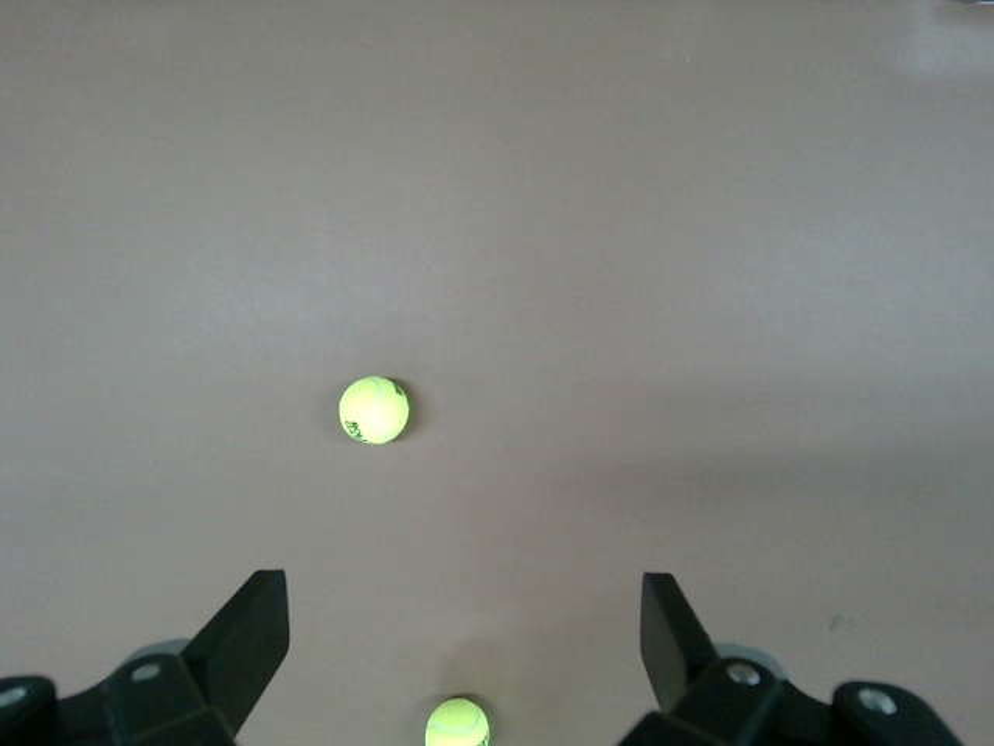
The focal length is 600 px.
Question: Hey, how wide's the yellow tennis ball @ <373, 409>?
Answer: roughly 6.5cm

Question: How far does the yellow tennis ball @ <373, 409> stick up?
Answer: roughly 5.6cm

